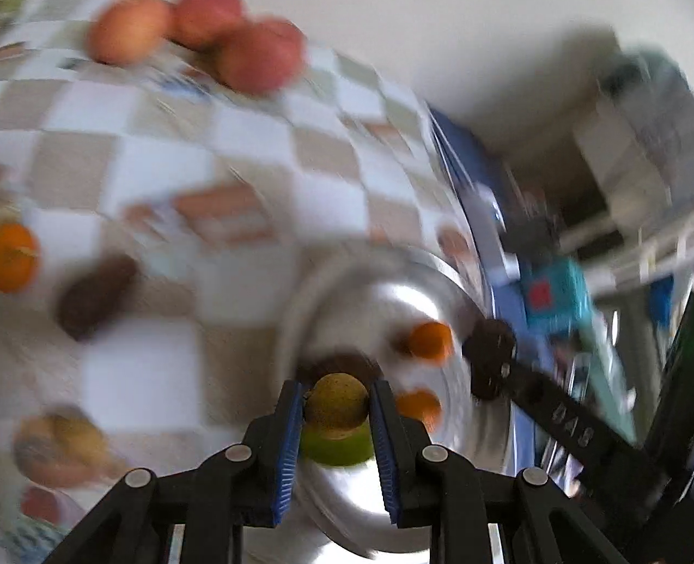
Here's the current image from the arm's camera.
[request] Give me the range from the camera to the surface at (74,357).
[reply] Roughly 12.7 centimeters.
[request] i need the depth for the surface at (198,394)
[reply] It's about 16.2 centimeters away.
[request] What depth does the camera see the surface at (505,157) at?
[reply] It's roughly 58.9 centimeters from the lens.
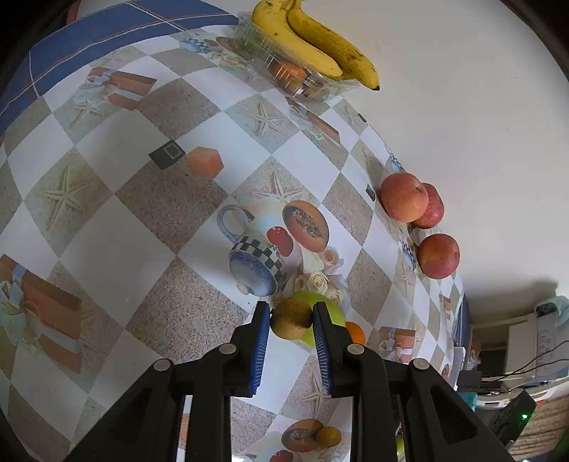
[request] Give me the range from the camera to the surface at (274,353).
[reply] Roughly 15.3 centimeters.
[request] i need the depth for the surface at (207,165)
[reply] It's about 15.3 centimeters away.
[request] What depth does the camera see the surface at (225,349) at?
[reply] It's roughly 7.3 centimeters from the lens.
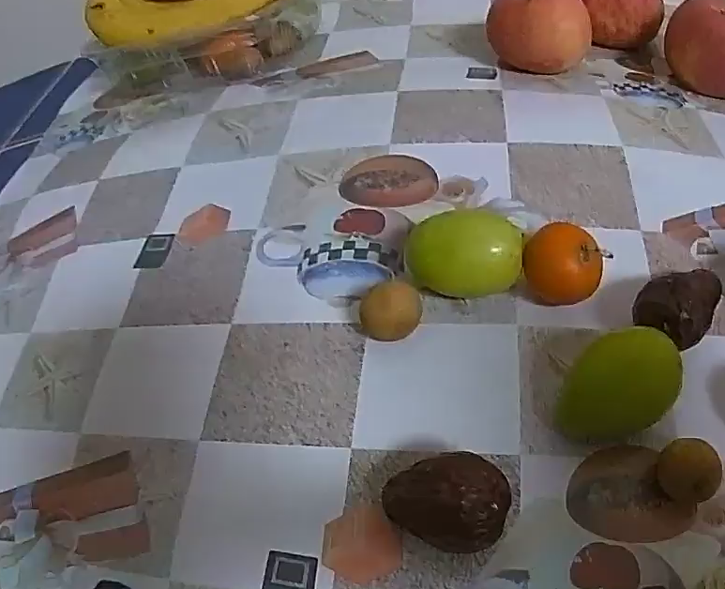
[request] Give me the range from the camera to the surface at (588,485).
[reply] Roughly 19.3 centimeters.
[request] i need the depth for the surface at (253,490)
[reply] It's about 21.2 centimeters away.
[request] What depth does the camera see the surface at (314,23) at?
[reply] It's roughly 43.9 centimeters from the lens.
